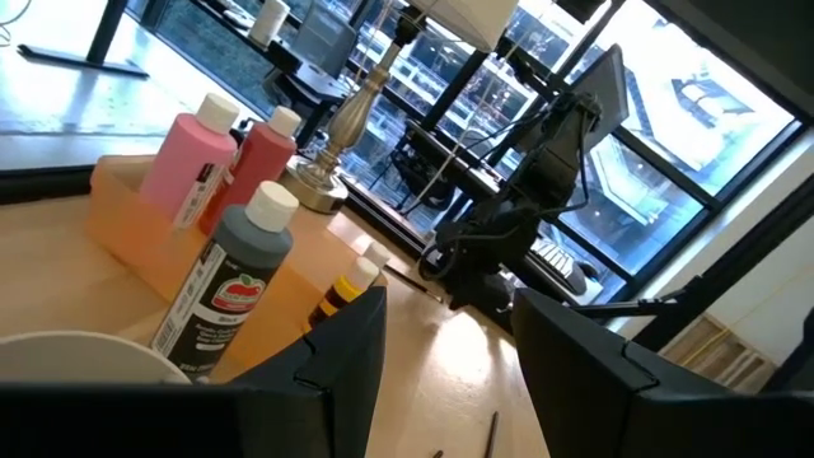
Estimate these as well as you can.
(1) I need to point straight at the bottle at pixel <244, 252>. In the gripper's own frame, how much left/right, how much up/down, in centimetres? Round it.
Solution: 11 centimetres left / 4 centimetres down
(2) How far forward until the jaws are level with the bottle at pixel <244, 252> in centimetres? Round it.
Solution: around 14 centimetres
